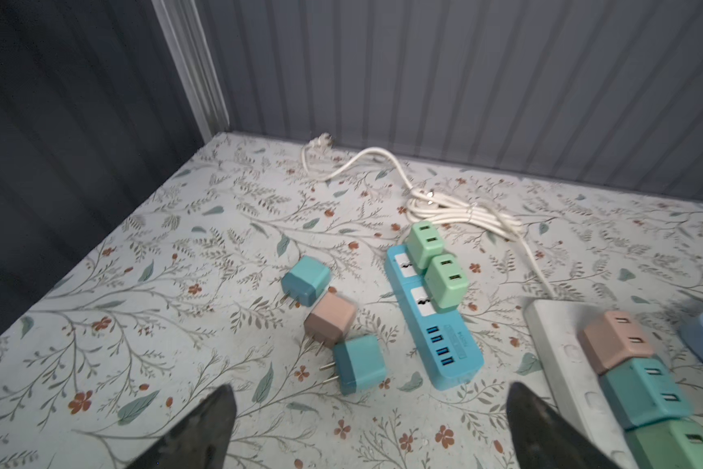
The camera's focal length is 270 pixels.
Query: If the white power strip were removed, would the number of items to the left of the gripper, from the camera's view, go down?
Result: No.
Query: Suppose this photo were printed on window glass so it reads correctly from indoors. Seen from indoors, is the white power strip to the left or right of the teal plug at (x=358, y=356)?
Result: Right.
